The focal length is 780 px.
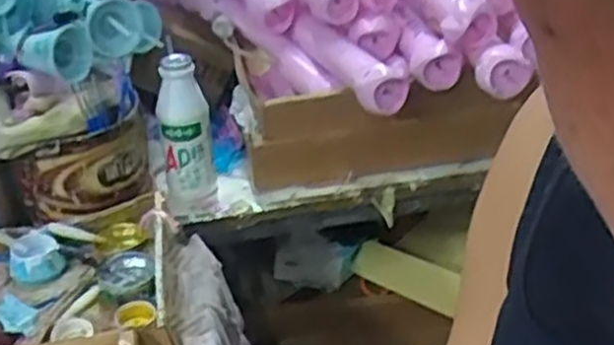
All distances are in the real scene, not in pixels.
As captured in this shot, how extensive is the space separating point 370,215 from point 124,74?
289 mm

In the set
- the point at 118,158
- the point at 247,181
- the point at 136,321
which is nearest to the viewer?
the point at 136,321

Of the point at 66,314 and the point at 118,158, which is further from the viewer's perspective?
the point at 118,158

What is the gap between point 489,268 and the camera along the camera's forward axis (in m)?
0.33

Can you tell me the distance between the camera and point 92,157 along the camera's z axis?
2.309ft

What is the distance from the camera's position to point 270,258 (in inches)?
41.51

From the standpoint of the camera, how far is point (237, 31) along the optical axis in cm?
90.5

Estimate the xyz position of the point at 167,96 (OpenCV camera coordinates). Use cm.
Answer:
(-13.5, -7.4, 75.6)

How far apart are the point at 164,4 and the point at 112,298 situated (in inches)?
16.98

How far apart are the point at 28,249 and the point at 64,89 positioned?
0.488 feet

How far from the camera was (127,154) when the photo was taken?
0.74m

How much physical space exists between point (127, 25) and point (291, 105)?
7.07 inches

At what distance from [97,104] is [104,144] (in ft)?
0.12

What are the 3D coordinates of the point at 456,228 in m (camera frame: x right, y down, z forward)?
(0.202, 0.075, 1.059)

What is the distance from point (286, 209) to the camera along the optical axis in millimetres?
797

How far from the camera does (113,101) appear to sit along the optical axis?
730 mm

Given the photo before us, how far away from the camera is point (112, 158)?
721 mm

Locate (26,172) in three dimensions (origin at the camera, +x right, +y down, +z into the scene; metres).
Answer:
(-0.256, 0.000, 0.711)

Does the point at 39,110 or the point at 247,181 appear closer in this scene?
the point at 39,110

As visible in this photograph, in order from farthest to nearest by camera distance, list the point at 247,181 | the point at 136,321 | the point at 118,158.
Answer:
the point at 247,181, the point at 118,158, the point at 136,321

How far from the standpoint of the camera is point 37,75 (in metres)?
0.70

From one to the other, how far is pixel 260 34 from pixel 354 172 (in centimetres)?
20.1

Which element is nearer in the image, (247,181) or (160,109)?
(160,109)
